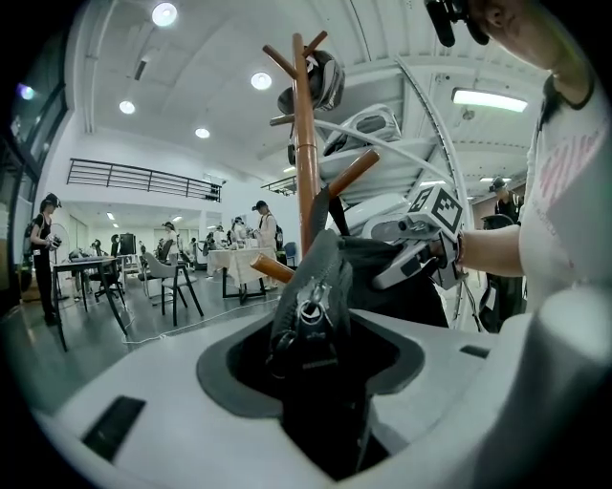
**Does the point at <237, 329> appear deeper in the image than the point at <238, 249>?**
no

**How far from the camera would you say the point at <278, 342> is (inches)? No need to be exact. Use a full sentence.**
From the lens, the point at <278, 342> is about 3 inches away.

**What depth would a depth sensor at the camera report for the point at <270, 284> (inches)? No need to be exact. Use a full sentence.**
Along the camera's viewing axis, the point at <270, 284> is 91 inches out.

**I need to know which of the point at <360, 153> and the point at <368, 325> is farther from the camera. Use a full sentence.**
Between the point at <360, 153> and the point at <368, 325>, the greater distance from the camera belongs to the point at <360, 153>.

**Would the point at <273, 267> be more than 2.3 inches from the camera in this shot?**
yes

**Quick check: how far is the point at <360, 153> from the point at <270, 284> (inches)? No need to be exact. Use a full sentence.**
The real-world distance between the point at <360, 153> and the point at <270, 284> is approximately 89 inches.

